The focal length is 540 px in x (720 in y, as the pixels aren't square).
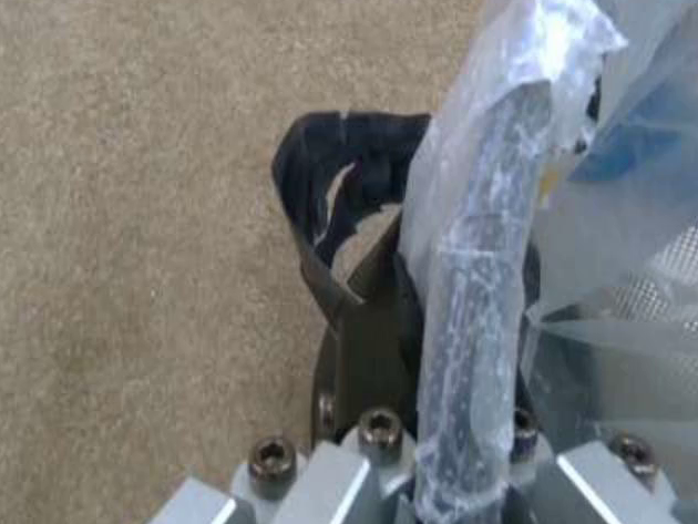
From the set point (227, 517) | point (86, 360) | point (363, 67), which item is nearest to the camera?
point (227, 517)

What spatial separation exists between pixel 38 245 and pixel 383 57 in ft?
0.923

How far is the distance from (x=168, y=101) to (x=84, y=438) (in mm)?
189

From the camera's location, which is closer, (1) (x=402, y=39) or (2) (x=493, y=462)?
(2) (x=493, y=462)

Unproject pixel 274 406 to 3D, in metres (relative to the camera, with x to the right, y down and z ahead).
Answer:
(-0.050, 0.073, 0.359)

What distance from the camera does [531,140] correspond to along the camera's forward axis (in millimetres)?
93

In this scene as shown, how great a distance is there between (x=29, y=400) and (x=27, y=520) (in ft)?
0.176

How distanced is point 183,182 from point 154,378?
0.355 feet

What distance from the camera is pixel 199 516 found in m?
0.079

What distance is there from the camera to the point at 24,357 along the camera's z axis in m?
0.338

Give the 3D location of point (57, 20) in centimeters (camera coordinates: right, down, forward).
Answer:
(-21.6, -13.4, 40.8)

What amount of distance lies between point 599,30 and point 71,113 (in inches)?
15.09

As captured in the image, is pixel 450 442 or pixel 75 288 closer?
pixel 450 442

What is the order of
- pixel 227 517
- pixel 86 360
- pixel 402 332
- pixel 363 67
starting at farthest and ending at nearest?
pixel 363 67, pixel 86 360, pixel 402 332, pixel 227 517

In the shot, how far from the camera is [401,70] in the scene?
1.503 feet

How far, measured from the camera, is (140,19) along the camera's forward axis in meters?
0.422

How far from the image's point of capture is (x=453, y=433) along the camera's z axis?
0.288 feet

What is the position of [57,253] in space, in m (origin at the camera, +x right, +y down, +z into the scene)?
(-0.193, -0.004, 0.360)

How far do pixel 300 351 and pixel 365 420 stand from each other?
27.7 cm

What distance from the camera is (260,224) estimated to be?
39.3 centimetres

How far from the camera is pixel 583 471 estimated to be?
0.084 metres

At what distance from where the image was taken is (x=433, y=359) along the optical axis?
0.299 feet

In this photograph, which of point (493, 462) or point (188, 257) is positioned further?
point (188, 257)
